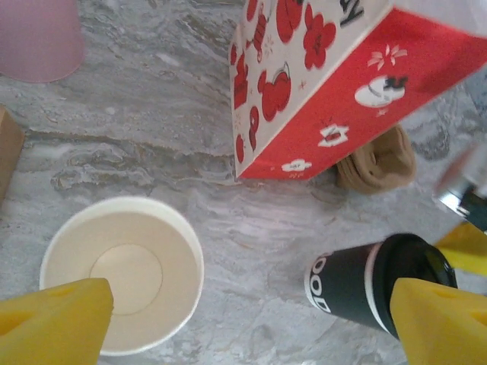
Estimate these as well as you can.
To line up with the cup, should the gripper sidestep left or right?
Left

which direction does the cup need to be dragged to reach the red-and-white paper bag @ [327, 72], right or left?
Right

In this photo, which way must the cup travel vertically to reach the red-and-white paper bag @ [327, 72]: up or down?
Up

